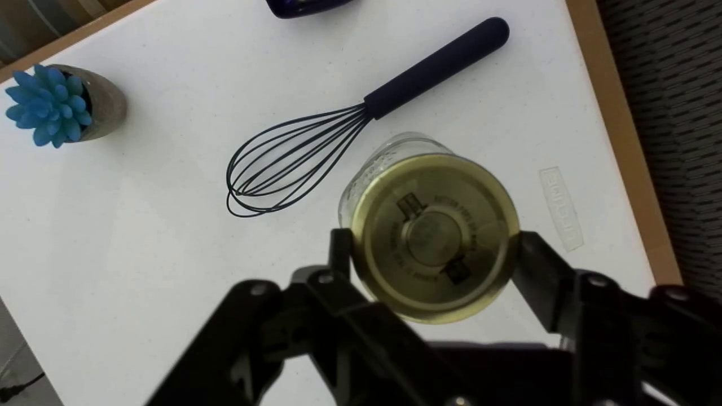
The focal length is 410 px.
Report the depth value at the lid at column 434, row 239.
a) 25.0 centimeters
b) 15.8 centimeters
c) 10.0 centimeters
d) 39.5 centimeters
b
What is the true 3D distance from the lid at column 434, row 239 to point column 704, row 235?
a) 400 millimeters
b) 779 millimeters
a
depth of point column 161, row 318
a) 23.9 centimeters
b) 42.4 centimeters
b
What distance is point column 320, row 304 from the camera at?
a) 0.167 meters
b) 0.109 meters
b
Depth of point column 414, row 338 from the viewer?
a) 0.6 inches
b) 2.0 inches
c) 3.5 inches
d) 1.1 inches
c
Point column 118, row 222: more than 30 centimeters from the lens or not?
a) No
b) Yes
b
